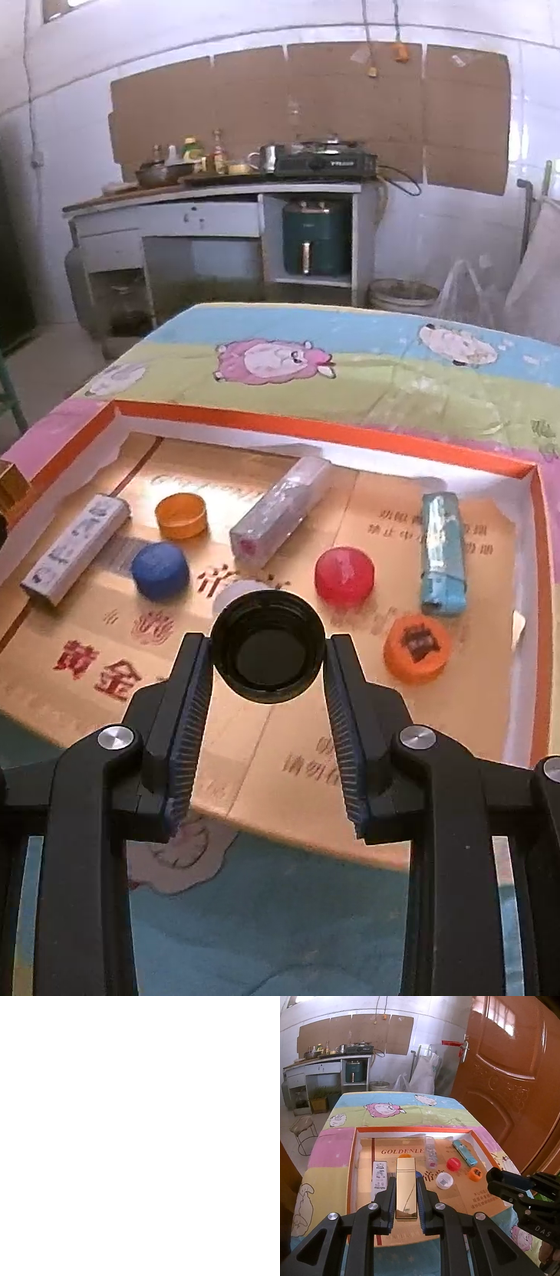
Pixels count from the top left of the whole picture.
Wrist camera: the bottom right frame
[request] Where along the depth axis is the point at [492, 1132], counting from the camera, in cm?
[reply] Approximately 70.2 centimetres.
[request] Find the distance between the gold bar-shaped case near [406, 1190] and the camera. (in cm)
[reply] The camera is 10.5 centimetres from the gold bar-shaped case near [406, 1190].
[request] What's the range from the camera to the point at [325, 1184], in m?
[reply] 0.169 metres, roughly.
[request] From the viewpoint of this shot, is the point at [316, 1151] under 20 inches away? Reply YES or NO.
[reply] YES
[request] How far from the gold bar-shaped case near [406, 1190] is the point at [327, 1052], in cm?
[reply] Roughly 211.6 centimetres.
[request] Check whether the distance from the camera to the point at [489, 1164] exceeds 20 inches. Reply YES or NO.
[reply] NO
